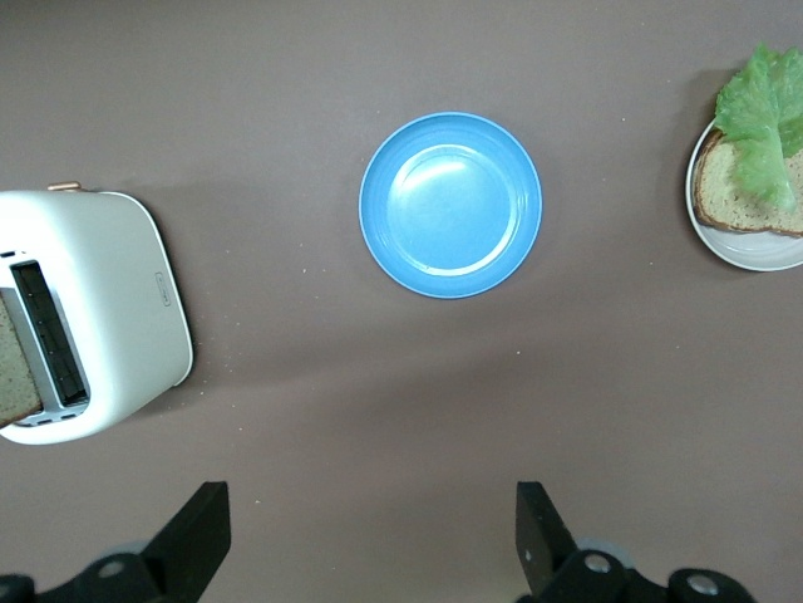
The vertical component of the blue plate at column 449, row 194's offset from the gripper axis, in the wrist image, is 15.4 centimetres up.
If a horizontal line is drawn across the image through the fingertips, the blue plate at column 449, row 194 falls above it.
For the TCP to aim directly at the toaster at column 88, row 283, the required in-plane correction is 26.2 centimetres left and 6.0 centimetres up.
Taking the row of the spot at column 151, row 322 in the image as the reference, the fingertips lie below it.
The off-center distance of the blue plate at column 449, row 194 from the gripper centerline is 5.9 centimetres right.
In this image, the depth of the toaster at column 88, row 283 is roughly 41.2 centimetres.
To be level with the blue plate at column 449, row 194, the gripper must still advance 39.1 centimetres.
